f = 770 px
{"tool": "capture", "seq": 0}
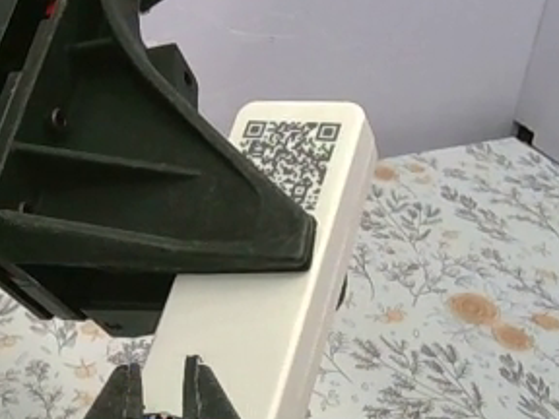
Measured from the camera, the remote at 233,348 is 166 millimeters away.
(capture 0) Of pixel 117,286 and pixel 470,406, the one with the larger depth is pixel 470,406.
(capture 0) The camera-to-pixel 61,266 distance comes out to 204 millimeters.
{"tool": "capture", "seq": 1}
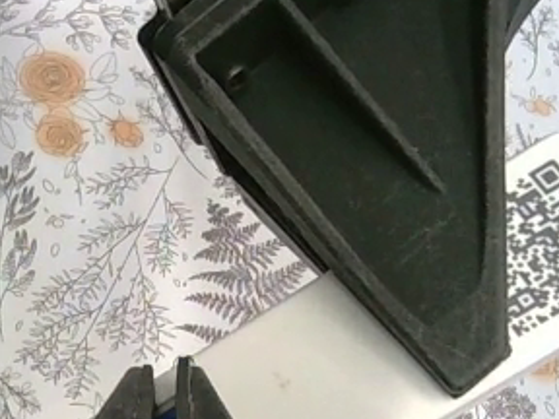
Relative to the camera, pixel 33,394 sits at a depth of 358 millimeters.
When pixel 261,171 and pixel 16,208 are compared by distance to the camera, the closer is pixel 261,171.
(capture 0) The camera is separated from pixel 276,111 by 200 millimeters.
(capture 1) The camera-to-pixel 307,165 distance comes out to 150 millimeters.
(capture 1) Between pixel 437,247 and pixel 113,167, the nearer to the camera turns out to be pixel 437,247.
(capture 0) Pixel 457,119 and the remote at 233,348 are 792 millimeters apart.
